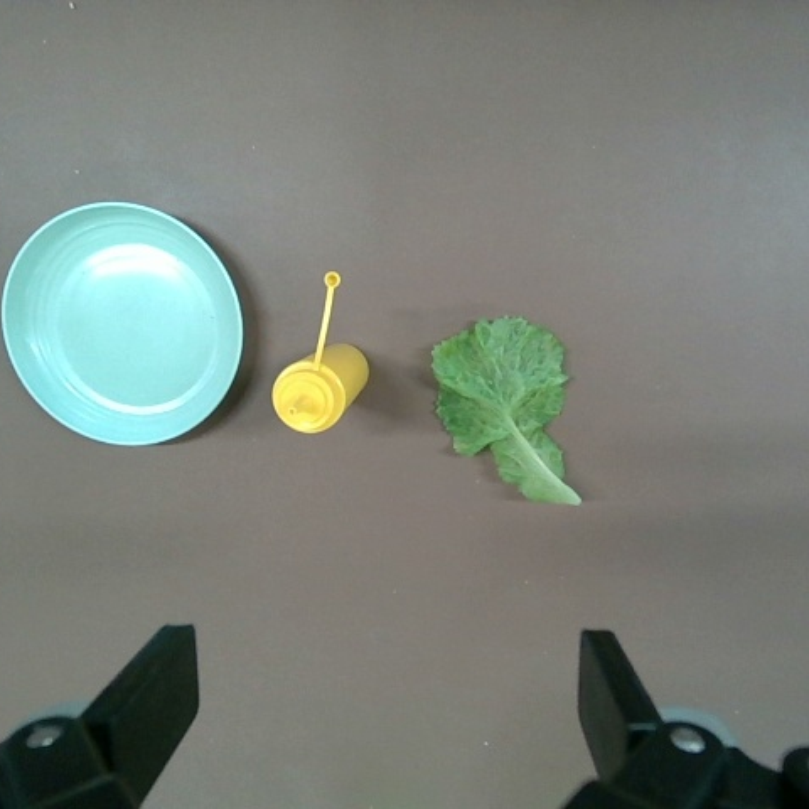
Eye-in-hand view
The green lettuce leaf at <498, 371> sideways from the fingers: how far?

2.5 inches to the right

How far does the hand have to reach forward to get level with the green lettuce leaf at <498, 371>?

15.2 inches

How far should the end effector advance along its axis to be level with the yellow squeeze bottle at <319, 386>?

10.0 inches

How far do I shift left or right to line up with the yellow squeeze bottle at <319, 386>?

2.4 inches to the left

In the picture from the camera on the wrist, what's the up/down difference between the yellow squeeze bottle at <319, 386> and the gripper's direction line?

1.7 inches up

